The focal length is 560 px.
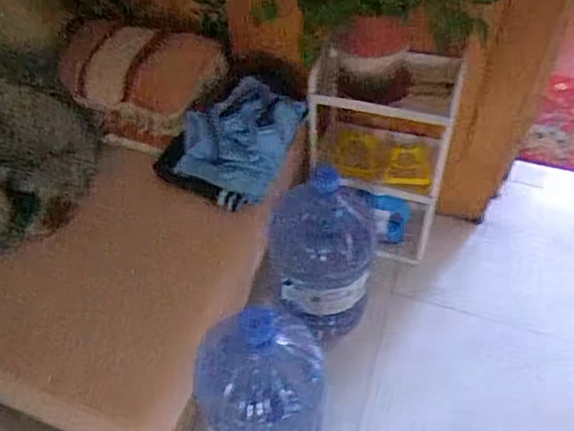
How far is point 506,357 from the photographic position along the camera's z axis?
1.396m

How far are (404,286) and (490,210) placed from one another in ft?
1.158

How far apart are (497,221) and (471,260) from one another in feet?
0.495

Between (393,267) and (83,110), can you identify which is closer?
(83,110)

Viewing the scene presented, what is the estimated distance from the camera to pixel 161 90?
4.183ft

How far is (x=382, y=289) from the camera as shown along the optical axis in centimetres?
143.4

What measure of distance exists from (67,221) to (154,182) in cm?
20.8

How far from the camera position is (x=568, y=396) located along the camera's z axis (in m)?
1.350

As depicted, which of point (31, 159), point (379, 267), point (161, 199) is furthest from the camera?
point (379, 267)

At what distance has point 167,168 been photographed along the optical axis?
119.3cm

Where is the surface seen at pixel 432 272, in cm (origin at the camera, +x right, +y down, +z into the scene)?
(37.7, 14.8, 147.8)

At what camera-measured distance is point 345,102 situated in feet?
3.863

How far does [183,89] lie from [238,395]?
689mm

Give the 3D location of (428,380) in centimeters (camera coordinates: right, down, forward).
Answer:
(34.0, 39.7, 138.7)

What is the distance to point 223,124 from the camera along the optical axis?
121.0 cm

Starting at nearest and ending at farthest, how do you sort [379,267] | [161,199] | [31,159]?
[31,159] < [161,199] < [379,267]

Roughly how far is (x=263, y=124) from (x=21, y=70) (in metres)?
0.543

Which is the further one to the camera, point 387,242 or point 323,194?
point 387,242

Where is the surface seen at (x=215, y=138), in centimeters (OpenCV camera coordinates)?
(-15.3, -16.4, 118.8)

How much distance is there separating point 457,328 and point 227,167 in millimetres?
708

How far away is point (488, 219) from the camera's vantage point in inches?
61.81

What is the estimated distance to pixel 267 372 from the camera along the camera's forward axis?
3.183ft
